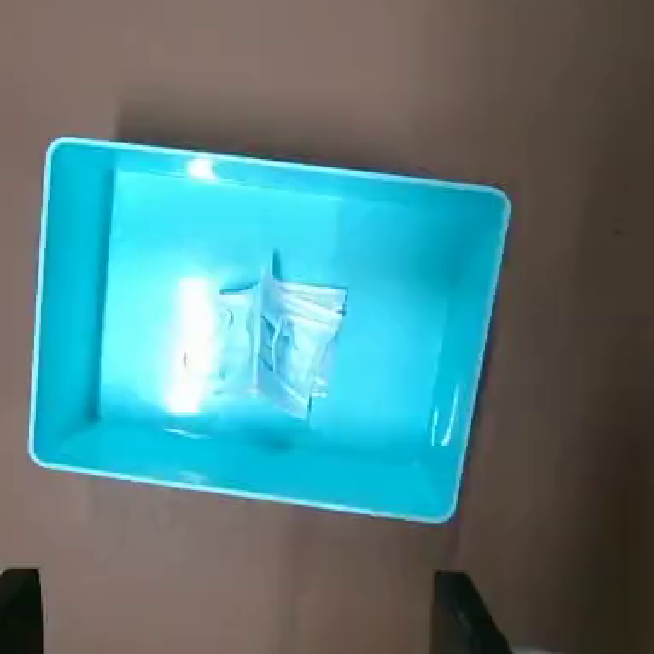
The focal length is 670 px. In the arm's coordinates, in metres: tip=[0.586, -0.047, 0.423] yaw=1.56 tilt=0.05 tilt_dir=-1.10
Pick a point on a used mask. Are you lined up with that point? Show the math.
Used mask: pixel (280, 342)
Going straight down, the gripper lands at: (297, 352)
Error right in the image ≈ -0.014 m
Error up in the image ≈ 0.009 m
Image right, in the arm's axes = (cos(yaw), sin(yaw)) = (cos(1.56), sin(1.56)) = (0.011, 1.000)
Image up, in the arm's axes = (-sin(yaw), cos(yaw)) = (-1.000, 0.011)
Move = error right * image right + error up * image up = -0.014 * (0.011, 1.000) + 0.009 * (-1.000, 0.011) = (-0.009, -0.014) m
New position = tip + move = (0.586, -0.047) + (-0.009, -0.014) = (0.577, -0.061) m
Length of the move = sqrt((-0.009)^2 + (-0.014)^2) = 0.017 m
Lined up (within 0.02 m)? 0.017 < 0.02, so yes
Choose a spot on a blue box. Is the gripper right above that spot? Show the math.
Blue box: pixel (463, 357)
Going straight down, the gripper lands at: (297, 352)
Error right in the image ≈ 0.127 m
Error up in the image ≈ 0.004 m
Image right, in the arm's axes = (cos(yaw), sin(yaw)) = (cos(1.56), sin(1.56)) = (0.011, 1.000)
Image up, in the arm's axes = (-sin(yaw), cos(yaw)) = (-1.000, 0.011)
Move = error right * image right + error up * image up = 0.127 * (0.011, 1.000) + 0.004 * (-1.000, 0.011) = (-0.003, 0.127) m
New position = tip + move = (0.586, -0.047) + (-0.003, 0.127) = (0.583, 0.080) m
Length of the move = sqrt((-0.003)^2 + 0.127^2) = 0.127 m
Lined up (within 0.02 m)? 0.127 >= 0.02, so no
